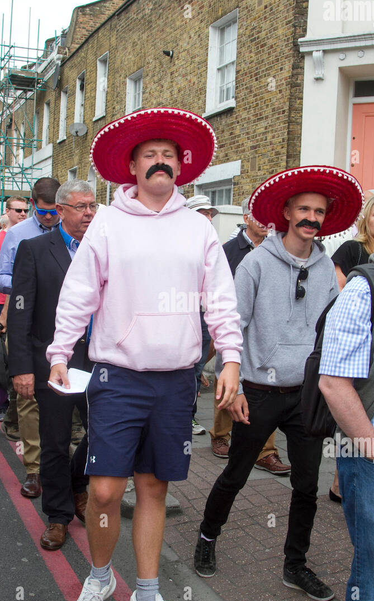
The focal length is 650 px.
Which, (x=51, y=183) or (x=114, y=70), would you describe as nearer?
(x=51, y=183)

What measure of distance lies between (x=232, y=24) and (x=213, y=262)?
999 cm

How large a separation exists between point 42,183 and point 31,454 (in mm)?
2127

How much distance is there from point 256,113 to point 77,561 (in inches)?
330

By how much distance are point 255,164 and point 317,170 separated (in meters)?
7.35

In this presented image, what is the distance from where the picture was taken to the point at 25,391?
3.91 meters

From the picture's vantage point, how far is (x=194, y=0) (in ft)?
41.7

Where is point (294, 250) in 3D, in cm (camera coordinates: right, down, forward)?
(58, -27, 353)

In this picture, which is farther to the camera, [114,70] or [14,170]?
[14,170]

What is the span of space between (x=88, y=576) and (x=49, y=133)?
71.1 ft

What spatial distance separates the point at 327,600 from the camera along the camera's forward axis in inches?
130

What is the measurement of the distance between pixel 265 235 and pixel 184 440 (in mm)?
3052

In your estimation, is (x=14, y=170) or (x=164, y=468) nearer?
(x=164, y=468)

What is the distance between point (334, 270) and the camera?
364 cm

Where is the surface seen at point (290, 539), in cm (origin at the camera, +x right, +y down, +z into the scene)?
(56, 128, 342)

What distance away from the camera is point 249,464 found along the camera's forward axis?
343 cm

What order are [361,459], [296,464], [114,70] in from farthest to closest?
[114,70] > [296,464] > [361,459]

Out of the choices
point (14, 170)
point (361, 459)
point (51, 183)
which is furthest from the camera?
point (14, 170)

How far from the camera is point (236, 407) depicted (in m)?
3.23

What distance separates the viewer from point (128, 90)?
53.0 feet

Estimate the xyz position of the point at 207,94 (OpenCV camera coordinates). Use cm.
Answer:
(39, -384, 1224)

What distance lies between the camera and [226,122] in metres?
11.5

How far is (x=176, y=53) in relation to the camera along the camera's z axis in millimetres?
13479
